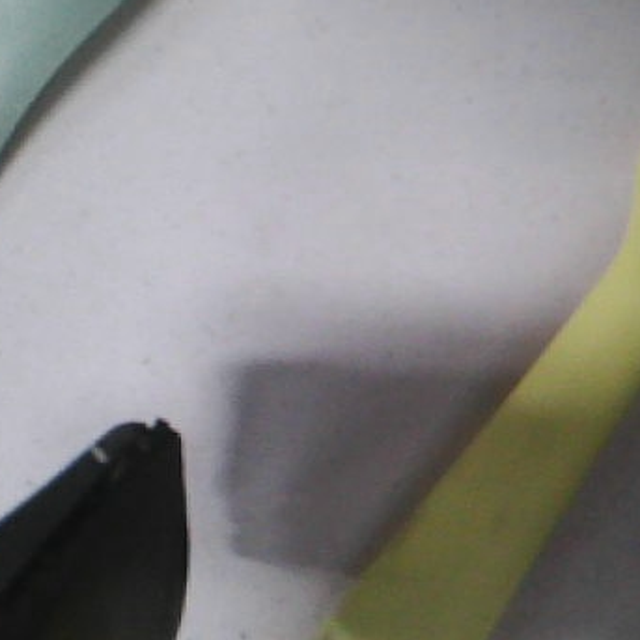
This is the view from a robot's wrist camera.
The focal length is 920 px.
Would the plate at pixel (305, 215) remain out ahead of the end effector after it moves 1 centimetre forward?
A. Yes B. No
A
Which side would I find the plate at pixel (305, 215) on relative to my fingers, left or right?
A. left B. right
A
